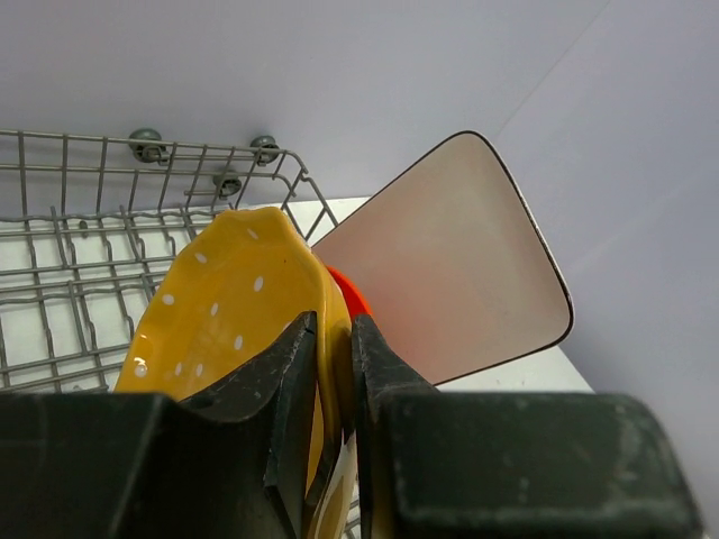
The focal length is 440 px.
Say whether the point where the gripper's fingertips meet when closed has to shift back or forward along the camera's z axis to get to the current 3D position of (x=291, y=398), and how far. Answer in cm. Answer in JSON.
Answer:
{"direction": "back", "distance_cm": 6.9}

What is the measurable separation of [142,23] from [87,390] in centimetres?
28.3

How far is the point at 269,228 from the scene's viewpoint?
18.5 centimetres

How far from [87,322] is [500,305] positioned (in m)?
0.321

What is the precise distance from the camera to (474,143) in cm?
29.0

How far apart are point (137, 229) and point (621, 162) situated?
0.611 m

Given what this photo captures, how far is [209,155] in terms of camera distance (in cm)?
43.8

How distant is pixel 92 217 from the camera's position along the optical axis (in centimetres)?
41.6

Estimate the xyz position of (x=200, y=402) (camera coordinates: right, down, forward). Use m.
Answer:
(-0.025, 0.022, 0.074)

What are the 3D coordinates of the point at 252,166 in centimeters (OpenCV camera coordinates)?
(-10.5, -11.4, 47.0)

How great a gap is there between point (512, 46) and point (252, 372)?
0.603 meters

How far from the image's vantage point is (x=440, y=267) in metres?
0.319

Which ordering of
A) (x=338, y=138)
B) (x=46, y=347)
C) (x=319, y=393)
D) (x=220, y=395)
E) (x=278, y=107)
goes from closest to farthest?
(x=220, y=395)
(x=319, y=393)
(x=46, y=347)
(x=278, y=107)
(x=338, y=138)

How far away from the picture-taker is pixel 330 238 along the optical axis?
15.48 inches

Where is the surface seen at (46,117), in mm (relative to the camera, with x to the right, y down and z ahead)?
(-238, -122, 341)

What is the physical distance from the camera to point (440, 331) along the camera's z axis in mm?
322

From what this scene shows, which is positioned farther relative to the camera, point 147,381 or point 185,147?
point 185,147

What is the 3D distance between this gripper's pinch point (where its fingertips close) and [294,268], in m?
0.035

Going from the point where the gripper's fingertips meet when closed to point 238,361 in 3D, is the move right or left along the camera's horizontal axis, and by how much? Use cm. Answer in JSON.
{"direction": "left", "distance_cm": 4.1}

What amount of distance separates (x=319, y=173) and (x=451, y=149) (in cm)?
29.5

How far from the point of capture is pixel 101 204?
42.0cm

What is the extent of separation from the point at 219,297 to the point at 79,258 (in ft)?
0.854

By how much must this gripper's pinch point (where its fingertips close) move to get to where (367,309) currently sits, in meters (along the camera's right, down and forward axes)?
(0.017, 0.009, 0.165)

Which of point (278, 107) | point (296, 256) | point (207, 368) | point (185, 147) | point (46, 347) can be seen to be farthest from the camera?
point (278, 107)

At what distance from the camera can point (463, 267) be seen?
1.005 feet

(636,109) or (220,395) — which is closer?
(220,395)
